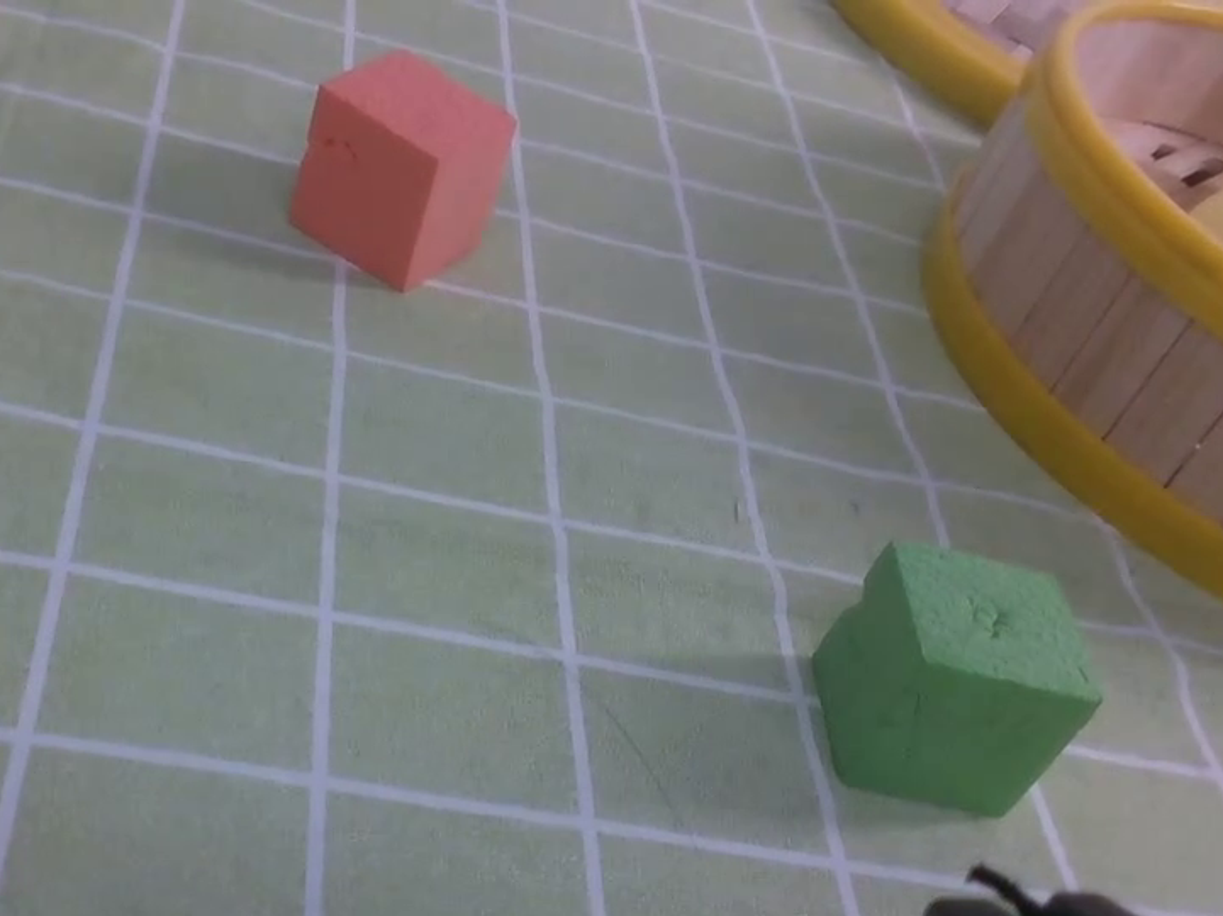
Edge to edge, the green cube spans 0.053 m.
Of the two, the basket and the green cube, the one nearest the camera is the green cube.
